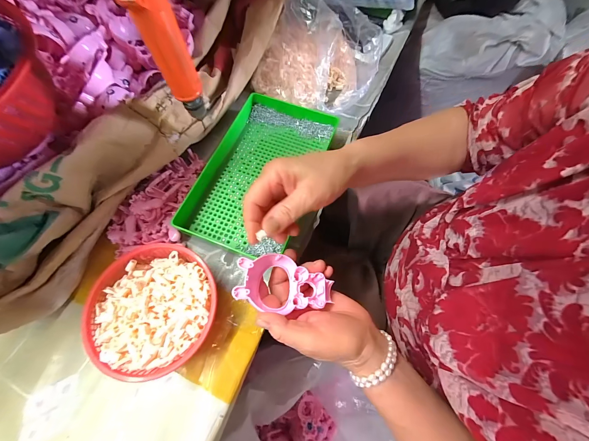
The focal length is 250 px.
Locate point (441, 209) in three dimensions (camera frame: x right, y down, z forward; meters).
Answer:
(0.231, -0.018, 0.397)

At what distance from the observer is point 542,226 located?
0.654ft

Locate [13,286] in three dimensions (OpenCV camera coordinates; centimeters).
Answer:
(-30.9, 7.3, 27.8)

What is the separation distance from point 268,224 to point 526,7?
2.557ft

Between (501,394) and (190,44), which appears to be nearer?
(501,394)

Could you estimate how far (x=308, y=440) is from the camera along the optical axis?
61.8cm

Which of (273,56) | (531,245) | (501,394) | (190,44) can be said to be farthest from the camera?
(273,56)

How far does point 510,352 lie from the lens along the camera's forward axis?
0.194 m

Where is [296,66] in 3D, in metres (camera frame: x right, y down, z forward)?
(0.003, -0.262, 0.430)

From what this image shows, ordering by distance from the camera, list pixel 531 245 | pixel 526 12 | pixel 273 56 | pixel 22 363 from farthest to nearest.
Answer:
pixel 526 12 > pixel 273 56 > pixel 22 363 > pixel 531 245

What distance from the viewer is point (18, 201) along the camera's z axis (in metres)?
0.279

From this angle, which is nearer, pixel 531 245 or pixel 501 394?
pixel 501 394

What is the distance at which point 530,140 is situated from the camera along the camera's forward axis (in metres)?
0.253

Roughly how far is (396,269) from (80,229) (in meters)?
0.426

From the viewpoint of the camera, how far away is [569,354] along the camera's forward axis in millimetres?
161

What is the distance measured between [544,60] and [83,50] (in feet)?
2.915

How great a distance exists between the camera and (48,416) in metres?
0.273

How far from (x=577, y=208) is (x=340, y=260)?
0.304 meters

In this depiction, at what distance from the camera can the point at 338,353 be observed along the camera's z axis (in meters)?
0.222

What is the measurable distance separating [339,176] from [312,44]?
1.078ft

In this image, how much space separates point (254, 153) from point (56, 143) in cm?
27.2

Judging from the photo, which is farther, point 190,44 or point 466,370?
point 190,44

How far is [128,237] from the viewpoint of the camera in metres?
0.328
